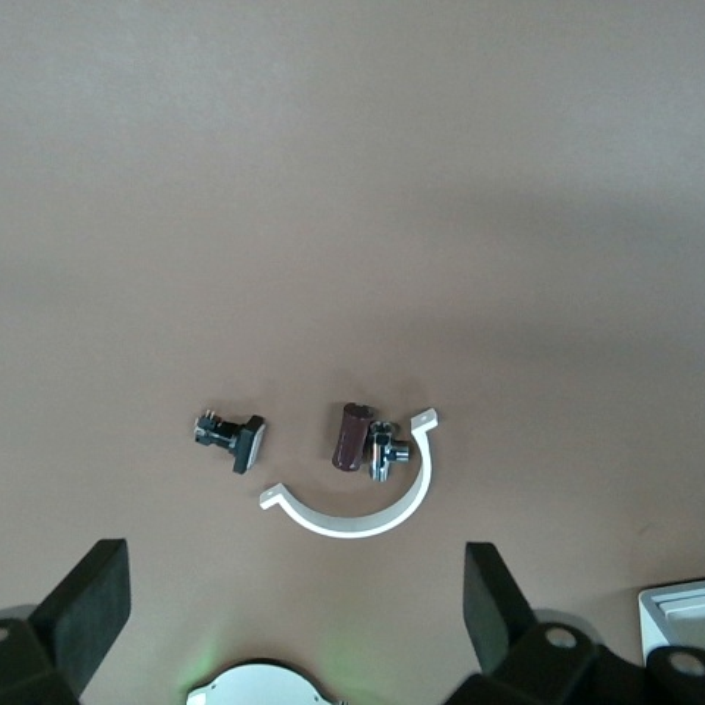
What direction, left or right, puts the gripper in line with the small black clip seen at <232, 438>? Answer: Going by the photo, left.
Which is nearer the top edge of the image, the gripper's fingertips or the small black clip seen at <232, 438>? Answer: The small black clip seen at <232, 438> is closer to the top edge than the gripper's fingertips.
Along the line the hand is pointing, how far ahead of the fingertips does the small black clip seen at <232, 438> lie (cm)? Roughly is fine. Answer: Roughly 38 cm.
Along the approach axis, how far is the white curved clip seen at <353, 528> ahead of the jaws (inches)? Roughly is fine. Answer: Approximately 16 in.
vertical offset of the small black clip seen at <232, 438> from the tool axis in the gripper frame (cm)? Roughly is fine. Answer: Go 5 cm down.
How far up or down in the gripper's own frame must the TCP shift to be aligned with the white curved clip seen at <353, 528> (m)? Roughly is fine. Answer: Shift 0.15 m down.
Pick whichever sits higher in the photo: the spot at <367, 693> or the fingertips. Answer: In the photo, the fingertips appear higher than the spot at <367, 693>.
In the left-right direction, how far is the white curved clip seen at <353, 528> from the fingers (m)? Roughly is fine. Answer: Just about 0.03 m right.
